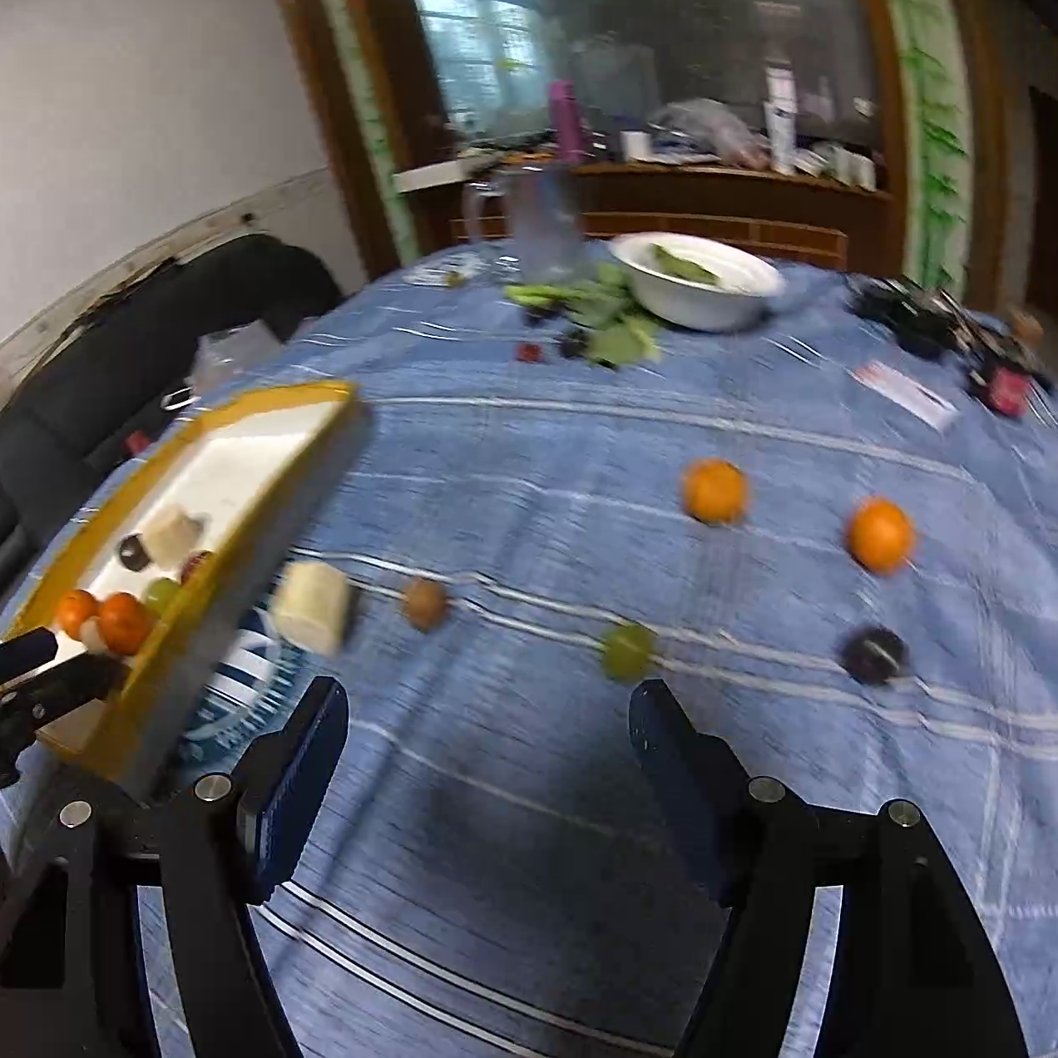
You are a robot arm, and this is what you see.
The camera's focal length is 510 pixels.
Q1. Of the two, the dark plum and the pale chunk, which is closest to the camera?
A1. the dark plum

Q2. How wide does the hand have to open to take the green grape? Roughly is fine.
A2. 0.02 m

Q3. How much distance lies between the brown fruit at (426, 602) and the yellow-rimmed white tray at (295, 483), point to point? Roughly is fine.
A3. 0.12 m

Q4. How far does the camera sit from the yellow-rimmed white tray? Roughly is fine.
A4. 0.28 m

